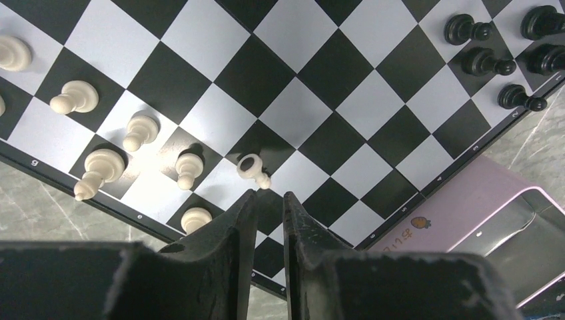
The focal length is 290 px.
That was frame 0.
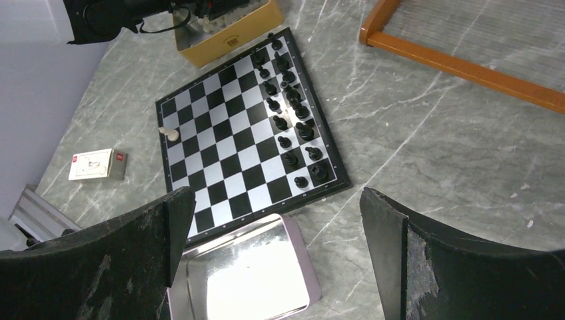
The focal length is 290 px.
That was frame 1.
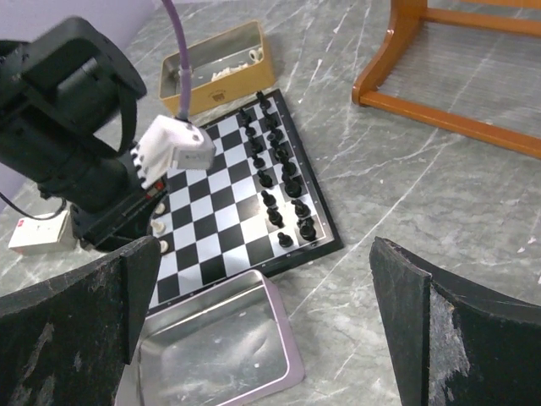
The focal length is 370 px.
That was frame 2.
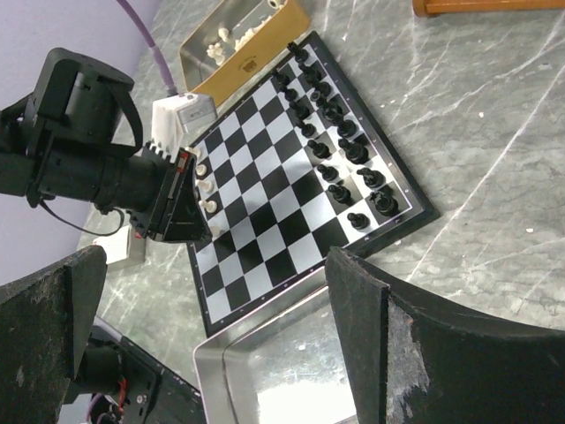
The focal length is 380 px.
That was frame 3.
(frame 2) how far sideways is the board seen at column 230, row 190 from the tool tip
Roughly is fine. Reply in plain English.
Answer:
Measured sideways from the fingers, the position of the board seen at column 230, row 190 is 60 mm left.
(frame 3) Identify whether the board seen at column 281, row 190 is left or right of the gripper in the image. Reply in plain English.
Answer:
Compared with the jaws, the board seen at column 281, row 190 is off to the right.
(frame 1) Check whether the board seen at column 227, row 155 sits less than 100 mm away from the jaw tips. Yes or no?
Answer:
No
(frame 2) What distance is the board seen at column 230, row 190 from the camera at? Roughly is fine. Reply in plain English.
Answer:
In camera coordinates, the board seen at column 230, row 190 has a depth of 500 mm.
